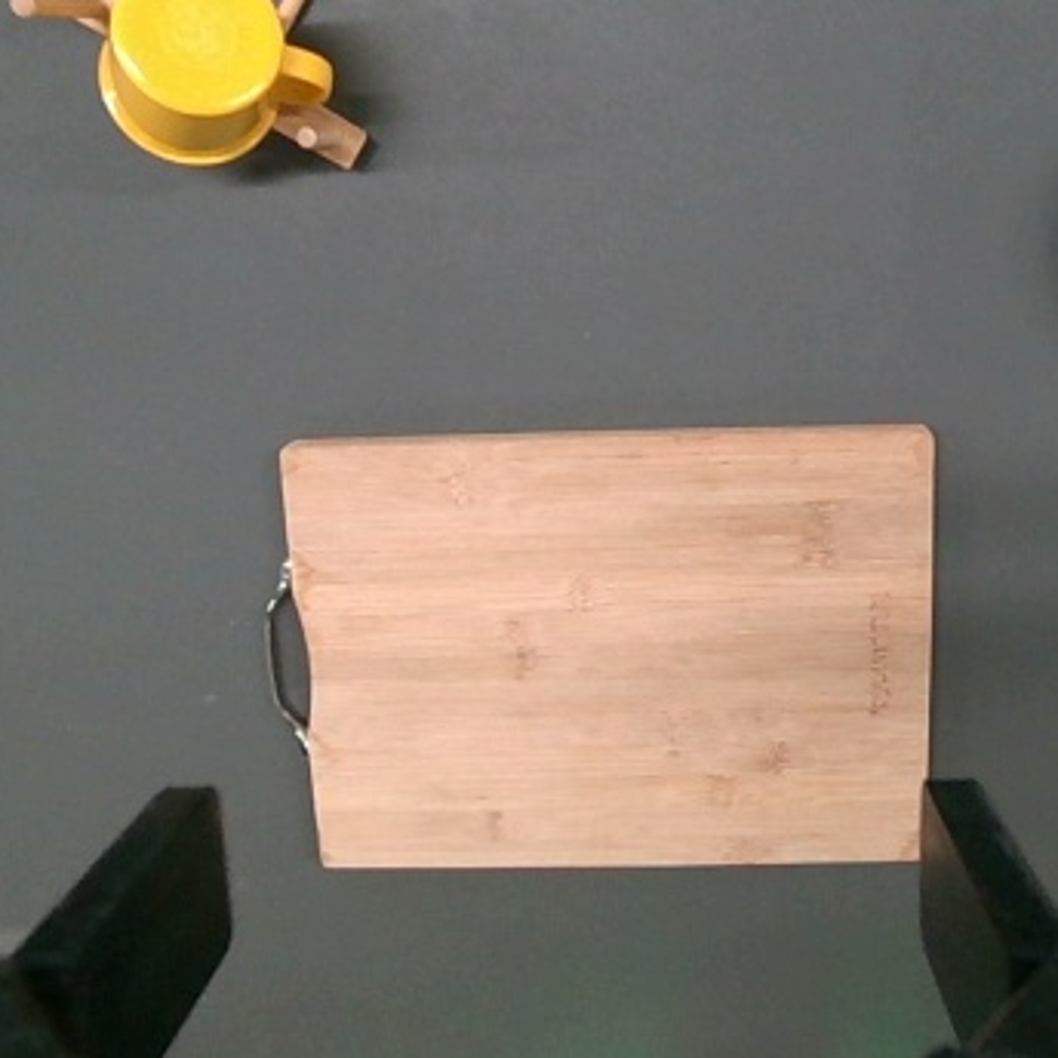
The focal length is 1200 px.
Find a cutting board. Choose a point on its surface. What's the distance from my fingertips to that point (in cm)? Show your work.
Where the fingertips would meet: pixel (577, 860), depth ~ 16.4 cm
Cutting board: pixel (604, 650), depth ~ 62.3 cm
Ahead = object depth - fingertip depth = 62.3 - 16.4 = 45.9 cm
Right of the fingertips ~ -1.5 cm
Down from the fingertips ~ 6.3 cm
Total distance = sqrt(ahead**2 + right**2 + down**2) = sqrt(45.9**2 + (-1.5)**2 + 6.3**2) = 46.4 cm
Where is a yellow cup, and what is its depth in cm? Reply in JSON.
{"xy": [201, 66], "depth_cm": 48.0}
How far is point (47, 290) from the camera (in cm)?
60.5
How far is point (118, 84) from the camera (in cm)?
50.0
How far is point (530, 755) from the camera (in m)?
0.637
